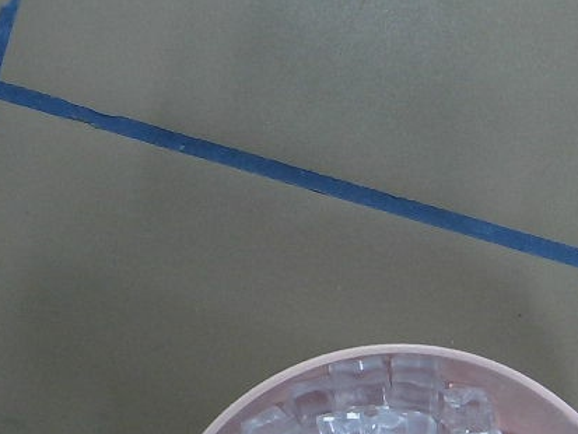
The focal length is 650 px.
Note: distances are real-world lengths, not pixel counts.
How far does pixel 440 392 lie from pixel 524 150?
0.14m

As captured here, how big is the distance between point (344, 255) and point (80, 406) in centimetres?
16.7

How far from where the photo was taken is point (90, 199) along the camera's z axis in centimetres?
35.1

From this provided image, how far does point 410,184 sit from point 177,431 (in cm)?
18.5

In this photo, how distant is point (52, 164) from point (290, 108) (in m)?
0.13

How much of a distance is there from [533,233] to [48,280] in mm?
265

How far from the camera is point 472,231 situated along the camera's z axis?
1.163ft

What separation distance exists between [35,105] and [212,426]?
0.21 metres

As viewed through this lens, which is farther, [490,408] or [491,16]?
[491,16]

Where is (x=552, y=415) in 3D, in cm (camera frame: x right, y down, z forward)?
(10.7, 8.1, 26.6)

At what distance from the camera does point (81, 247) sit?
1.147ft

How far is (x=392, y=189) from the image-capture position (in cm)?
35.5

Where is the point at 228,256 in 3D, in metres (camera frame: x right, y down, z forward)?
(-0.033, 0.022, 0.351)

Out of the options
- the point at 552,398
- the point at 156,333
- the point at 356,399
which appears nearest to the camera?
the point at 552,398

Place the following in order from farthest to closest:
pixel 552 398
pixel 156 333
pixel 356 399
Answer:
pixel 156 333 > pixel 356 399 > pixel 552 398

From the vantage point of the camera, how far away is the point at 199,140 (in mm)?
354

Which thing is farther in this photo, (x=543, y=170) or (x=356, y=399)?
(x=543, y=170)

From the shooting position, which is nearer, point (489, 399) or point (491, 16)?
point (489, 399)

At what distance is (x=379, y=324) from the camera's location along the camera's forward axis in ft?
1.15

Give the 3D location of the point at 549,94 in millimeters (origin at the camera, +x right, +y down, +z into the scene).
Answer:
(140, -66, 359)

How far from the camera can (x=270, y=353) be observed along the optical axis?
1.144ft

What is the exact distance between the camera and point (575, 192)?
35.7 cm

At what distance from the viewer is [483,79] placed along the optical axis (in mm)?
359
